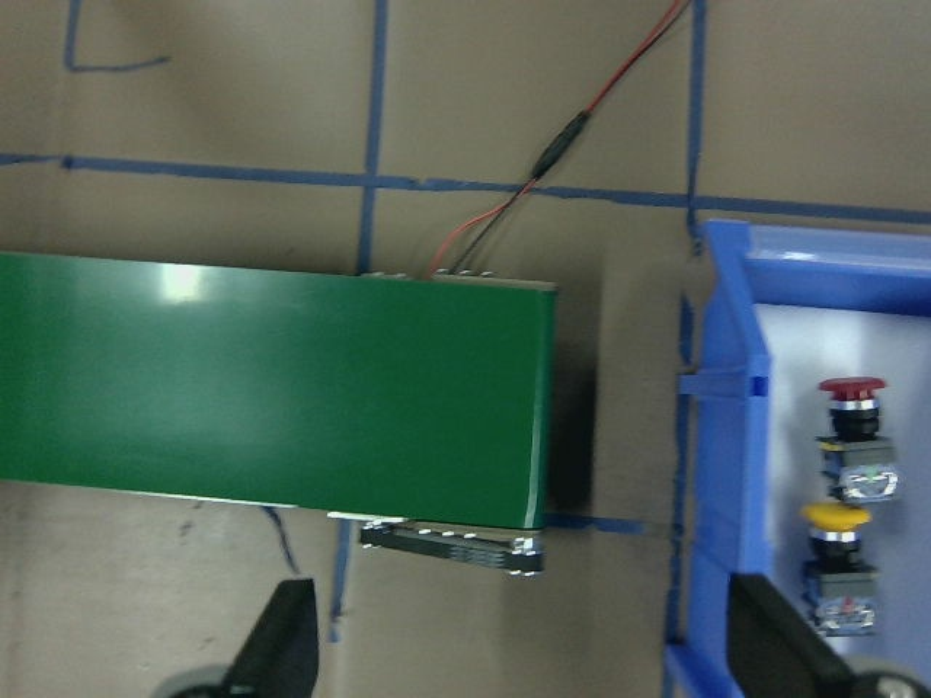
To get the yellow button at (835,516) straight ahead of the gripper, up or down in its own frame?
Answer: Go down.
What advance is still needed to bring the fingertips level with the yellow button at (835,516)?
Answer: Looks like 25.7 cm.
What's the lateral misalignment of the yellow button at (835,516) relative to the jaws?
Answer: Best guess: 21.7 cm right.
